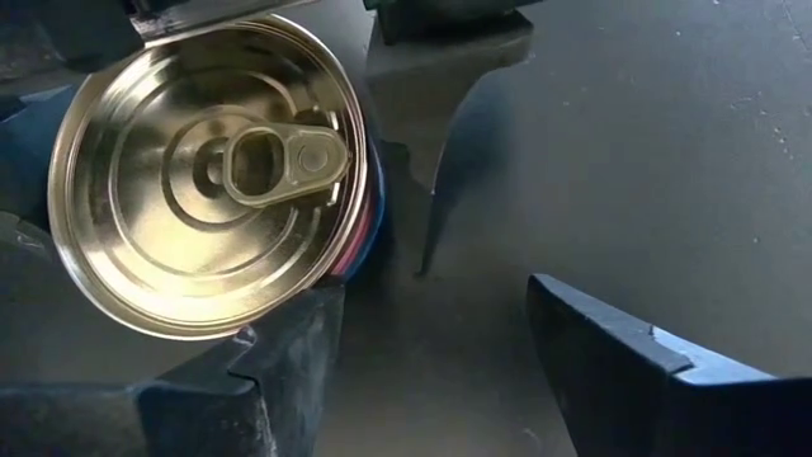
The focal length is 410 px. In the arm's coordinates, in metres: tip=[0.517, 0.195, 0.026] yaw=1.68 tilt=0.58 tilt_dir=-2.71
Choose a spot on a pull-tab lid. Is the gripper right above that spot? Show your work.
Pull-tab lid: pixel (204, 172)
Going straight down, the gripper lands at: (451, 297)
Offset right in the image ≈ -0.067 m
Offset up in the image ≈ 0.035 m
Image right, in the arm's axes = (cos(yaw), sin(yaw)) = (cos(1.68), sin(1.68)) = (-0.109, 0.994)
Image up, in the arm's axes = (-sin(yaw), cos(yaw)) = (-0.994, -0.109)
Move = offset right * image right + offset up * image up = -0.067 * (-0.109, 0.994) + 0.035 * (-0.994, -0.109) = (-0.027, -0.070) m
New position = tip + move = (0.517, 0.195) + (-0.027, -0.070) = (0.490, 0.125) m
Length of the move = sqrt((-0.027)^2 + (-0.070)^2) = 0.075 m
Lined up (within 0.02 m)? 0.075 >= 0.02, so no
